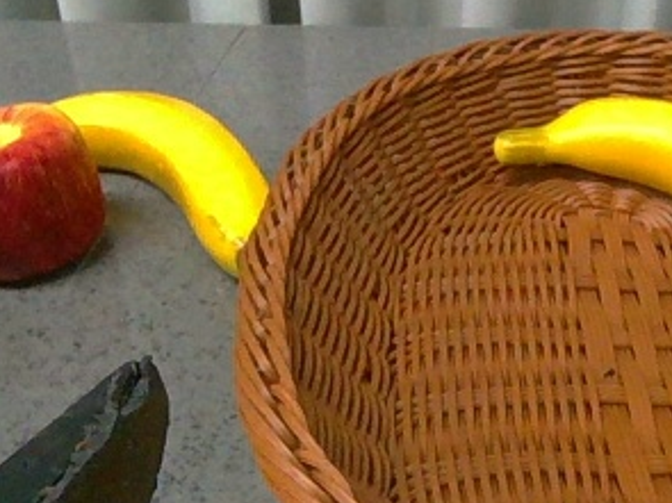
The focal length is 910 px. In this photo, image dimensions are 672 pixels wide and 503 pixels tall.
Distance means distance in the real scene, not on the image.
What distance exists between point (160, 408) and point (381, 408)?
7.83 inches

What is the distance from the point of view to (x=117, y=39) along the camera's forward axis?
24.46 inches

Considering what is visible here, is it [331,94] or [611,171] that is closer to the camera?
[611,171]

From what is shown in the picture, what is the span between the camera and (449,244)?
376 mm

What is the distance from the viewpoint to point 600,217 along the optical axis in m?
0.387

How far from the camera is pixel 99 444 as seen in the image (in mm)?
90

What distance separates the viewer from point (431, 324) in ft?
1.106

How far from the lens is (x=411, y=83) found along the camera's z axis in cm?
39.0

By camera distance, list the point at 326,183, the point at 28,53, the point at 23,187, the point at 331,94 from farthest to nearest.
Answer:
the point at 28,53, the point at 331,94, the point at 23,187, the point at 326,183

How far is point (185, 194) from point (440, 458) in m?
0.177

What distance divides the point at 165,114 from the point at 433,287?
0.162 meters

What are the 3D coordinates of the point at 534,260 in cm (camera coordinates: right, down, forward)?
(8.1, 0.4, 36.6)

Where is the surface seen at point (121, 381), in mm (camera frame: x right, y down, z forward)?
(-22, 13, 98)

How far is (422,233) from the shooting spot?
1.253ft

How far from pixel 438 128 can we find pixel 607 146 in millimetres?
75

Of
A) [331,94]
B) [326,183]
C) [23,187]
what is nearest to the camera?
[326,183]

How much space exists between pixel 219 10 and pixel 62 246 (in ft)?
1.040

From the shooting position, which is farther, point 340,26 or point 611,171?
point 340,26

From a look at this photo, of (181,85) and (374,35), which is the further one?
(374,35)

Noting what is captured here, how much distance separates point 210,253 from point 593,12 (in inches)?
15.12

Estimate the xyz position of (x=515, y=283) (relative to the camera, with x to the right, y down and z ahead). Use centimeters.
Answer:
(7.1, 1.2, 35.4)

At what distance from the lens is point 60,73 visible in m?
0.577

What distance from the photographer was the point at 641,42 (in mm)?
405
